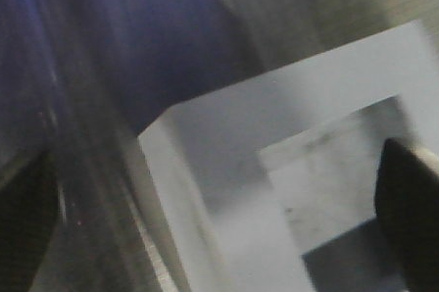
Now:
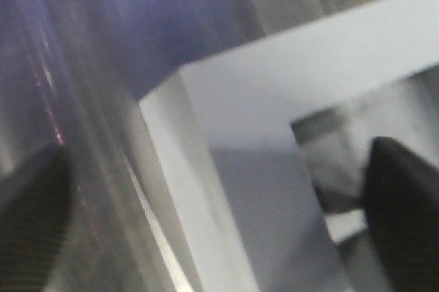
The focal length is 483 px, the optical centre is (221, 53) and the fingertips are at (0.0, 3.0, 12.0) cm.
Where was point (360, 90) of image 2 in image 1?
[321, 123]
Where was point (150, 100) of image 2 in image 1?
[147, 134]
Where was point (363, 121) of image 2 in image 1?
[322, 150]
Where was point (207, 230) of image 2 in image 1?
[193, 246]
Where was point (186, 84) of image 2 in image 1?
[177, 119]
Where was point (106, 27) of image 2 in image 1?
[108, 72]
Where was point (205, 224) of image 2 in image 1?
[191, 241]
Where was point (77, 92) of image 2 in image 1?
[81, 130]
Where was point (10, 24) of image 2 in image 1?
[20, 72]
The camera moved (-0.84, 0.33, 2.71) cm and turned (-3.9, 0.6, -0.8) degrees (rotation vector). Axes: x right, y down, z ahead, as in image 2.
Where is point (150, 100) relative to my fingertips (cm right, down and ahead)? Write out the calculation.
Same point in image 1: (147, 134)
Lens distortion: small
Corrected for the turn = (147, 134) rotated by (3.9, -0.6, 0.8) degrees = (142, 100)
Shift in x = 142 - 150 = -8 px, too small to triangulate
Estimated depth ≈ 15.8 cm
Right of the camera = (x - centre x) · depth / focal length = (150 - 221) · 15.8 / 483 = -2.3 cm
Down from the camera = (y - centre y) · depth / focal length = (100 - 53) · 15.8 / 483 = 1.5 cm
From the fingertips = (right, down, depth) - fingertips = (-2.3, 1.5, 15.8) - (0.0, 3.0, 12.0) = (-2.3, -1.5, 3.8) cm
Between the fingers? no
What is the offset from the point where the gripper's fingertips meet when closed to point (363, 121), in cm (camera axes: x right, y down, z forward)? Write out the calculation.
Same point in image 1: (322, 150)
Lens distortion: small
Corrected for the turn = (322, 150) rotated by (3.9, -0.6, 0.8) degrees = (315, 117)
Shift in x = 315 - 363 = -48 px
Pixels from centre = 315 - 221 = 94 px
Depth = (focal length · move right - pixels from centre · move ahead) / shift = (483 · (-0.84) - 94 · 2.71) / (-48) = (-405.72 - 254.74) / (-48) = -660.46 / (-48) = 13.8 cm
Right of the camera = (x - centre x) · depth / focal length = (363 - 221) · 13.8 / 483 = 4.1 cm
Down from the camera = (y - centre y) · depth / focal length = (121 - 53) · 13.8 / 483 = 1.9 cm
From the fingertips = (right, down, depth) - fingertips = (4.1, 1.9, 13.8) - (0.0, 3.0, 12.0) = (4.1, -1.1, 1.8) cm
Between the fingers? no
